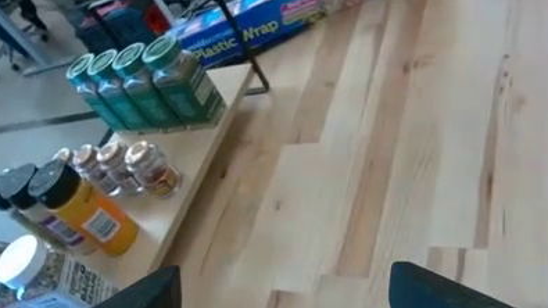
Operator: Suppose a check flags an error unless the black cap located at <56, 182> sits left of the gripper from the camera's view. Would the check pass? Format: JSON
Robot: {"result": "yes"}
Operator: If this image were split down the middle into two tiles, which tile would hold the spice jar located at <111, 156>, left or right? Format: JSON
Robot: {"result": "left"}
